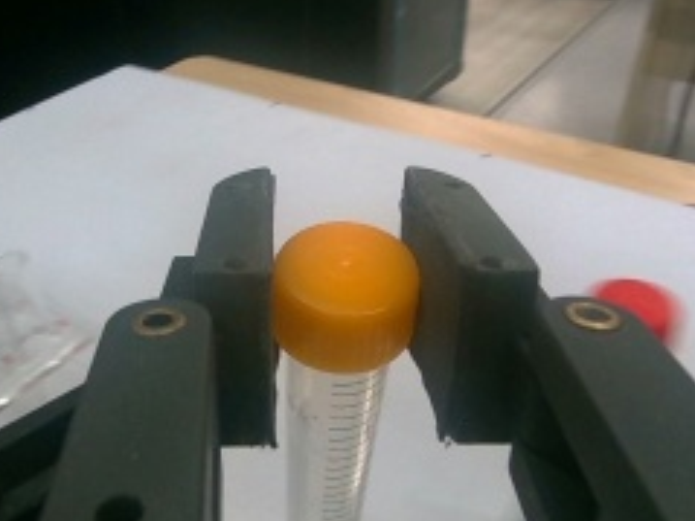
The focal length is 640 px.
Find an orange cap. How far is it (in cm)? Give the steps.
Position in the image: (347, 266)
Endpoints: (346, 222), (346, 371)
Apparent span = 371 − 222 = 149 px
Real span ≈ 2.2 cm
Depth = focal length × real span ÷ apparent span = 640 × 2.2 ÷ 149 = 9.4 cm
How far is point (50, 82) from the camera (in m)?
1.235
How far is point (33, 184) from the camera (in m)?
0.483
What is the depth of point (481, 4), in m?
3.171
